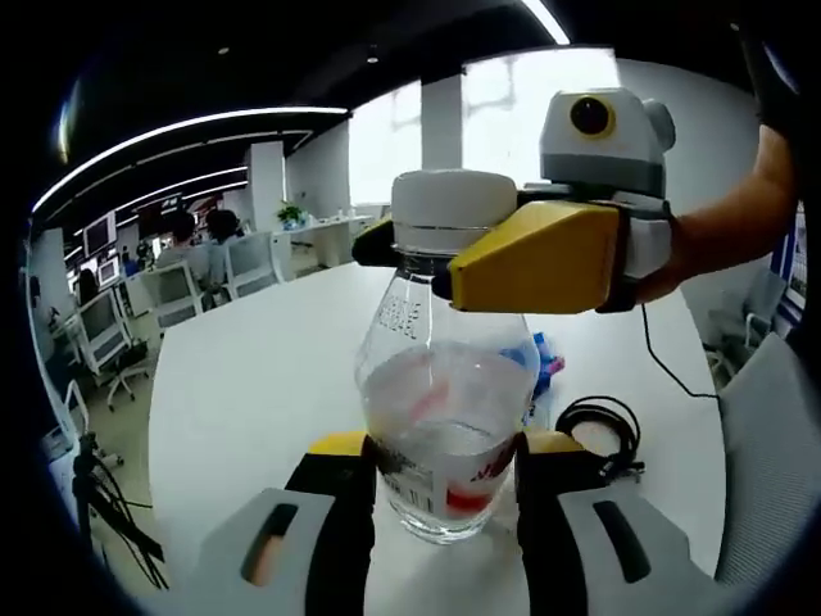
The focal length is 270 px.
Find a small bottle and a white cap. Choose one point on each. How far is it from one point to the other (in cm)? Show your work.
Small bottle: at (445, 375), depth ≈ 7.1 cm
White cap: at (445, 208), depth ≈ 5.9 cm
Gap in the image plane ≈ 4.0 cm
Depth gap = 7.1 − 5.9 = 1.2 cm
Distance = √(gap in the image plane² + depth gap²) = √(4.0² + 1.2²) = 4.2 cm
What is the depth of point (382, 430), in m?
0.08
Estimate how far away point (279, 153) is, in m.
4.14
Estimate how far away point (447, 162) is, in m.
2.82
